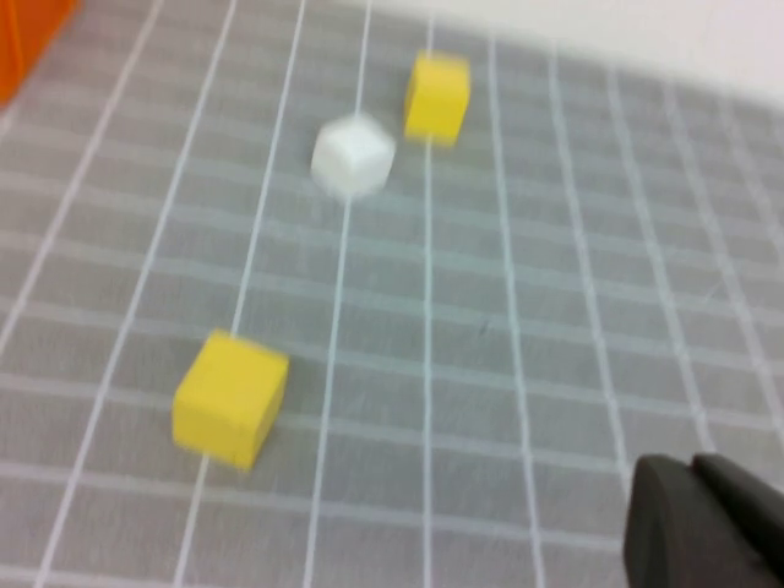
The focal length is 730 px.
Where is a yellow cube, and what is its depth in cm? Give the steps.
Position in the image: (229, 395)
Opposite edges: (207, 453), (250, 341)
Size in pixels = √((250 − 207)² + (453 − 341)²) = 120 px
Actual size ≈ 5.1 cm
Depth = focal length × actual size / size in pixels = 730 × 5.1 / 120 = 31.0 cm
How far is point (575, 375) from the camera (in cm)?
39.0
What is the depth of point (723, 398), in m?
0.40
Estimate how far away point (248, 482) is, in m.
0.31
